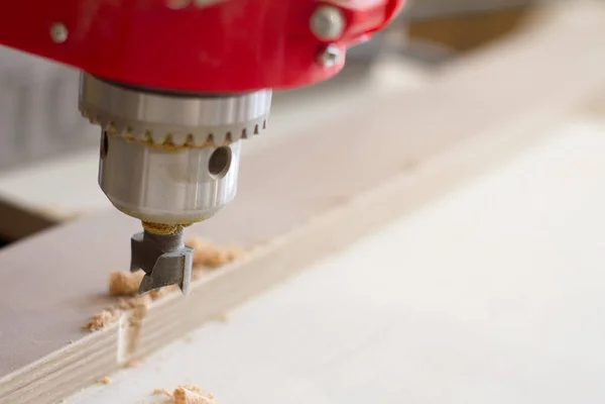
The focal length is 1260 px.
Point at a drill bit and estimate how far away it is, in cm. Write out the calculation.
Location: (161, 258)
Edge pixels: (143, 223), (186, 294)
Apparent size = sqrt((186 - 143)^2 + (294 - 223)^2) = 83 px
Real size ≈ 2.4 cm
Distance from the camera = focal length * real size / apparent size = 1260 * 2.4 / 83 = 36.4 cm
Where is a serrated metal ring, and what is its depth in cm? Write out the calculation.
Location: (172, 113)
Edge pixels: (80, 105), (265, 121)
Apparent size = sqrt((265 - 80)^2 + (121 - 105)^2) = 186 px
Real size ≈ 5.1 cm
Distance from the camera = focal length * real size / apparent size = 1260 * 5.1 / 186 = 34.5 cm
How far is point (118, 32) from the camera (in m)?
0.329
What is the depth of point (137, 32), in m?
0.329
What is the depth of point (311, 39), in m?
0.339
